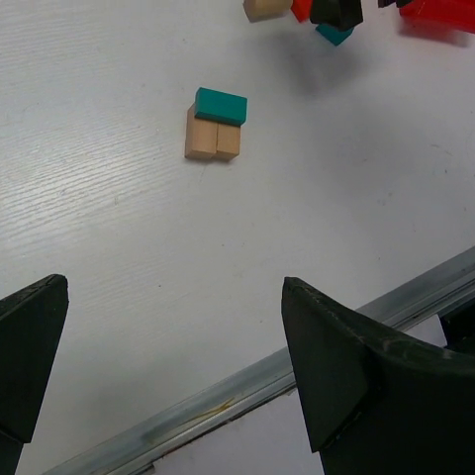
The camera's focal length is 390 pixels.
> If the wood block tower located at 212,137 were pushed straight toward the metal rail located at 418,297, which way would it move from the camera's view, left or right?
a) right
b) left
a)
> Which side of the metal rail located at 418,297 is the midpoint between the wood block tower located at 212,137 and the metal rail located at 418,297, right or left?
a) right
b) left
b)
> Scanning the photo bottom row first and moving up, which gets encountered later, the wood block tower located at 212,137 or the metal rail located at 418,297?
a) the wood block tower
b) the metal rail
a)
